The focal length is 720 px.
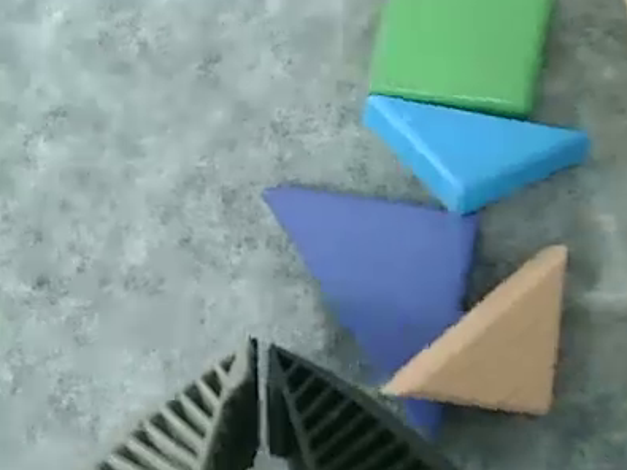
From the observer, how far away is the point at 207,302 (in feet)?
0.477

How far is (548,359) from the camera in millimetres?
130

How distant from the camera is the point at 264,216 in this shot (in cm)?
14.7

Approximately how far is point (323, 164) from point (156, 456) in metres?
0.072

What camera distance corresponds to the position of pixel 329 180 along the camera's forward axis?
147 mm

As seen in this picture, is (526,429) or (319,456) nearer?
(319,456)

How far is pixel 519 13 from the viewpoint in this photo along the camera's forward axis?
141 mm

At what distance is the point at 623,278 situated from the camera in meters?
0.139

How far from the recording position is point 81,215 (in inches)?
5.96

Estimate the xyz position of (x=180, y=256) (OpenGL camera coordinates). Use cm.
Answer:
(-2.7, -0.4, -14.8)

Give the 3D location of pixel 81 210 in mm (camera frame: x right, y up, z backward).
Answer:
(-49, 5, -152)

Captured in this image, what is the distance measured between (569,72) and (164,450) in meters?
0.107

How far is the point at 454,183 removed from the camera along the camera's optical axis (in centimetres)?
13.4

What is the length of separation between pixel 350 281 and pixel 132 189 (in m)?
0.050

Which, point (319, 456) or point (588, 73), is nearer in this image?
point (319, 456)

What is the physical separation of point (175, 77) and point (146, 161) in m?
0.019

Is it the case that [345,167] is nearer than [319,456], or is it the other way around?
[319,456]
